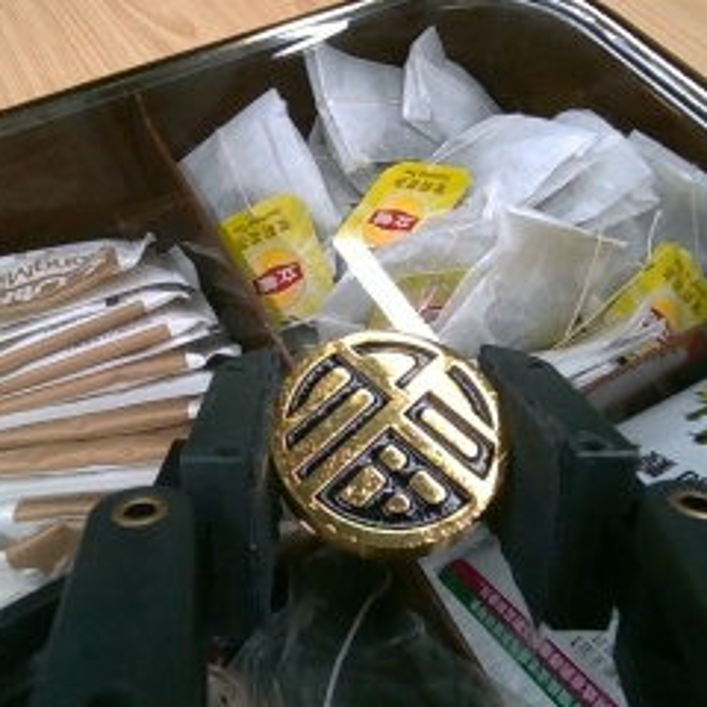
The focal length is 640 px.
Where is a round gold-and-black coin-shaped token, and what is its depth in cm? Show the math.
Location: (387, 434)
Edge pixels: (272, 443), (502, 443)
Apparent size = 502 - 272 = 230 px
Real size ~ 2.8 cm
Distance from the camera = focal length * real size / apparent size = 640 * 2.8 / 230 = 7.8 cm
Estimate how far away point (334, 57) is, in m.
0.182
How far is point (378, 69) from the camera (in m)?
0.190
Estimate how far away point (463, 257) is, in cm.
14.2
